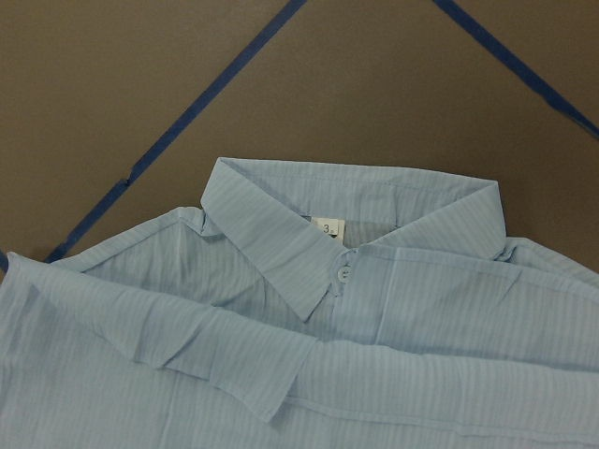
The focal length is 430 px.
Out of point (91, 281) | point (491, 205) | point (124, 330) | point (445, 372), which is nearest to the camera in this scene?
point (445, 372)

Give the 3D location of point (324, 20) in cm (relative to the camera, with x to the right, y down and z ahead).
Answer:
(1.8, -15.4, 32.8)

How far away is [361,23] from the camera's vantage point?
32.3 cm

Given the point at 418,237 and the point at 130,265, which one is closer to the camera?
the point at 418,237

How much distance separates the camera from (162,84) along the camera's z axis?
13.45 inches

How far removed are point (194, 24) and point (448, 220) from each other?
0.800ft

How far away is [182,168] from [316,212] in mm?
112

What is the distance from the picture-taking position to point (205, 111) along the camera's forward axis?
1.105 ft

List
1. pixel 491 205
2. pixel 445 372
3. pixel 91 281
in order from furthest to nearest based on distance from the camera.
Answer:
pixel 91 281
pixel 491 205
pixel 445 372

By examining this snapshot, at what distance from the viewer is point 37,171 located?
1.183ft

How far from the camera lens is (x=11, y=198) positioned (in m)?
0.363

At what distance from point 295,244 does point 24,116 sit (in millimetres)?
259

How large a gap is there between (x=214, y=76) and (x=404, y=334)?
237mm

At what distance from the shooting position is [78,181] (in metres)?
0.353

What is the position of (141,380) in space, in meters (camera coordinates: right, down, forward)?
(-0.121, 0.119, 0.328)

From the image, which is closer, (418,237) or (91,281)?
(418,237)

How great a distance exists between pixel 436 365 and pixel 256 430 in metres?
0.127

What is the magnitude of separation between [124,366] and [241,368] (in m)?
0.110

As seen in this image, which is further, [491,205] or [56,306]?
[56,306]

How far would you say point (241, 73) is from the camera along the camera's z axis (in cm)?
33.3

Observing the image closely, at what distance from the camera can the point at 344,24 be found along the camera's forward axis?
32.5cm

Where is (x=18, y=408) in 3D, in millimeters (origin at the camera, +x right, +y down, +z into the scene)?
(-222, 146, 338)

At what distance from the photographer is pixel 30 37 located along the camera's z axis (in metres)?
0.370
